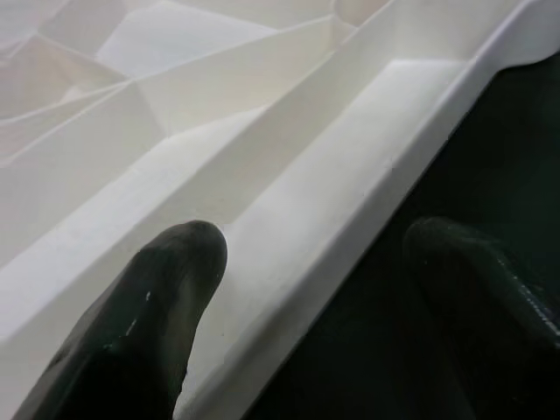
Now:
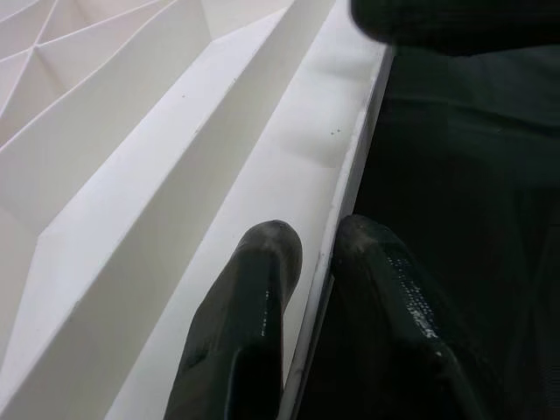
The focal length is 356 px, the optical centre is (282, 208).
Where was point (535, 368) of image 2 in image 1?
out of view
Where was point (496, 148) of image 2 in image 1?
out of view
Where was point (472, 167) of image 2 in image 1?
out of view
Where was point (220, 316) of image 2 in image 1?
on the gripper
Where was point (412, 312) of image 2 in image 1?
on the gripper
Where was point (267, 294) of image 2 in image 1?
on the gripper
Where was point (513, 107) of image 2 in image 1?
out of view
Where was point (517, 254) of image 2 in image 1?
out of view
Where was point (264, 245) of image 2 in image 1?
on the gripper
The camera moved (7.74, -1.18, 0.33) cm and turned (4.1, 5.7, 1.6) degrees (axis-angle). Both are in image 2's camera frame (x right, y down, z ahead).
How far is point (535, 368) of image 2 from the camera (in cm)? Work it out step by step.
In image 1: out of view, so can't triangulate
Depth ~ 9.5 cm
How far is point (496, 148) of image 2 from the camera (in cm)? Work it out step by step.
In image 1: out of view, so can't triangulate
Depth ~ 14.8 cm
